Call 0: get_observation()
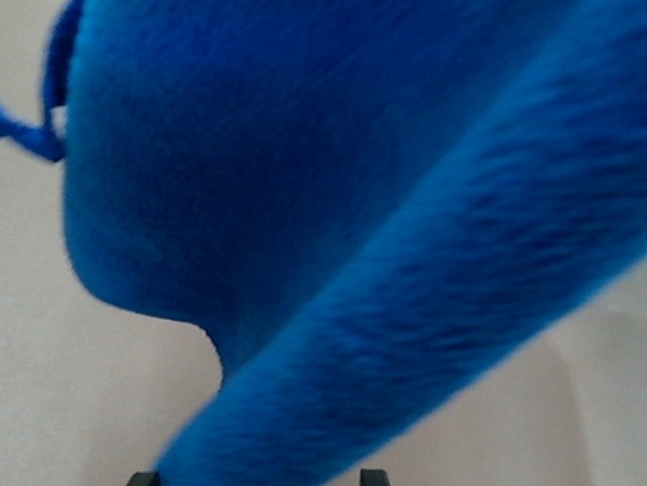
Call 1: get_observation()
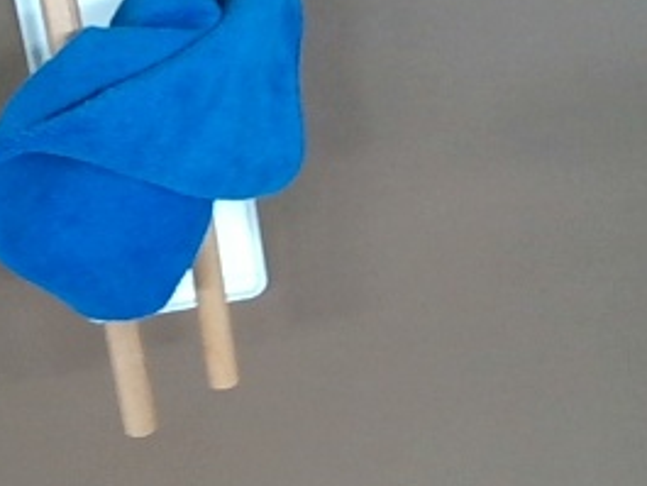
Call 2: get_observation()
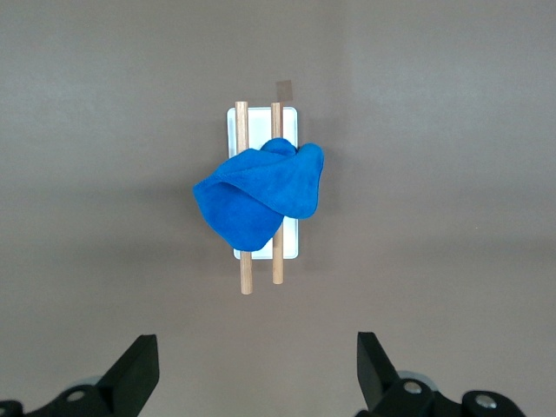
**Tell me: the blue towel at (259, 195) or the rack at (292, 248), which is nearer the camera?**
The blue towel.

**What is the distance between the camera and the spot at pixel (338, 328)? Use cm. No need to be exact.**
Approx. 59 cm.

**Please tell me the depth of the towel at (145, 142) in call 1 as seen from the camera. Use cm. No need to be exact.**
Approx. 33 cm.

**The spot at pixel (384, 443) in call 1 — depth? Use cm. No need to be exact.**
Approx. 60 cm.

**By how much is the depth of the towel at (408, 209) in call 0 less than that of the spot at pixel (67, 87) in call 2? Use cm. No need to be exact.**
40 cm.

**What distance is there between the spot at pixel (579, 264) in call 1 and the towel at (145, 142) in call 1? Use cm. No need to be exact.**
Approx. 33 cm.

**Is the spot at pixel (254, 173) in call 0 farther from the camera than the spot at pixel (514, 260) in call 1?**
No.

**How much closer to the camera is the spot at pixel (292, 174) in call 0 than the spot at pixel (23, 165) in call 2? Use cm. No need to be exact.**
40 cm.

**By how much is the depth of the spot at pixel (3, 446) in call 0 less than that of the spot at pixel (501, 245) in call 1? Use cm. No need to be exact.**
25 cm.

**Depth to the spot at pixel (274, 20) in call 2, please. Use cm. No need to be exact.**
Approx. 48 cm.

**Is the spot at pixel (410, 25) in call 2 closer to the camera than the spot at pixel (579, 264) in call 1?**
Yes.

